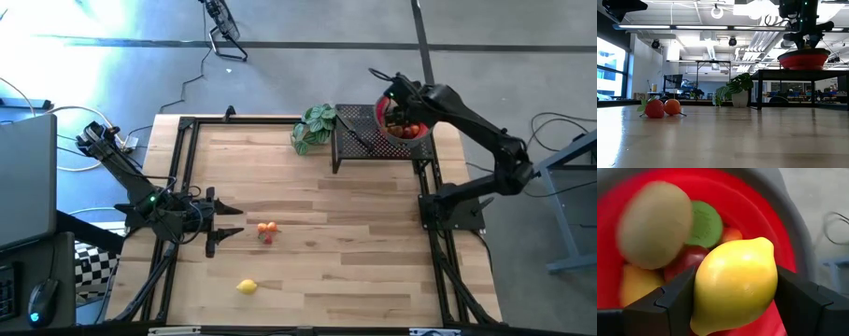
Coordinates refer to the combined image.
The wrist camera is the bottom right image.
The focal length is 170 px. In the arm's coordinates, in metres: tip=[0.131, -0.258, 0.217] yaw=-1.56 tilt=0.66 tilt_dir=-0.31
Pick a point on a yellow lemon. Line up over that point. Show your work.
Yellow lemon: at (734, 284)
Spot straight below the gripper: (735, 270)
Error right in the picture ≈ -0.010 m
Error up in the picture ≈ -0.010 m
Picture right, in the arm's axes = (cos(yaw), sin(yaw)) = (cos(-1.56), sin(-1.56)) = (0.011, -1.000)
Picture up, in the arm's axes = (-sin(yaw), cos(yaw)) = (1.000, 0.011)
Move = error right · picture right + error up · picture up = -0.010 · (0.011, -1.000) + (-0.010) · (1.000, 0.011) = (-0.010, 0.010) m
Goal = tip + move = (0.131, -0.258) + (-0.010, 0.010) = (0.121, -0.248) m
Distance to move = √((-0.010)² + 0.010²) = 0.014 m
Lined up already (within 0.02 m)? 0.014 < 0.02, so yes
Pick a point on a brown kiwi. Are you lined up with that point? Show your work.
Brown kiwi: at (655, 223)
Spot straight below the gripper: (735, 270)
Error right in the picture ≈ -0.055 m
Error up in the picture ≈ 0.033 m
Picture right, in the arm's axes = (cos(yaw), sin(yaw)) = (cos(-1.56), sin(-1.56)) = (0.011, -1.000)
Picture up, in the arm's axes = (-sin(yaw), cos(yaw)) = (1.000, 0.011)
Move = error right · picture right + error up · picture up = -0.055 · (0.011, -1.000) + 0.033 · (1.000, 0.011) = (0.032, 0.055) m
Goal = tip + move = (0.131, -0.258) + (0.032, 0.055) = (0.163, -0.203) m
Distance to move = √(0.032² + 0.055²) = 0.064 m
Lined up (within 0.02 m)? 0.064 ≥ 0.02, so no
